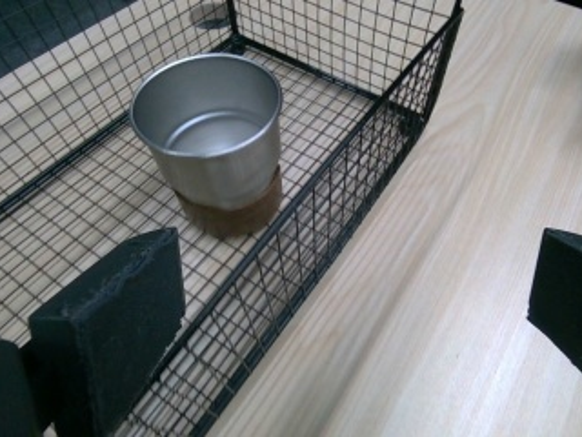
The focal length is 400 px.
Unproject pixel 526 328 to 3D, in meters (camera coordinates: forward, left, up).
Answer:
(0.231, -0.145, -0.068)

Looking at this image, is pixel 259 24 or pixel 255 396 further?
pixel 259 24

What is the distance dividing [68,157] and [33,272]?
90 mm

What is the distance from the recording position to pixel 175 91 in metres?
0.238

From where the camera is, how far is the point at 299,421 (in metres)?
0.211

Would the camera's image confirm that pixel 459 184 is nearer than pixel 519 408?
No

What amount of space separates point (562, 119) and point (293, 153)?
0.237m

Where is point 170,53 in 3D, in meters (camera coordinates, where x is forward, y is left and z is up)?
(0.381, 0.113, 0.155)

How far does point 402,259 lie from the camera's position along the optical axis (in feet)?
0.852

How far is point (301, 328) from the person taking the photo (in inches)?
9.35

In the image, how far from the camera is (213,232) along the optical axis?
0.260 m

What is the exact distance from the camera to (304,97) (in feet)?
1.121

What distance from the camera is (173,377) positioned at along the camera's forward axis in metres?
0.222

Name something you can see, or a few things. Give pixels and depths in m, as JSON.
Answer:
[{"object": "cup", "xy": [210, 128], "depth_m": 0.255}]

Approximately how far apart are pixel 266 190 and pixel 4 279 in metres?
0.175

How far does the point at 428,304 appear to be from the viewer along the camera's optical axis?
0.242 metres

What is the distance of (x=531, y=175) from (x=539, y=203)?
0.026 meters

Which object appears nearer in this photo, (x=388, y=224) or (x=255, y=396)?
(x=255, y=396)
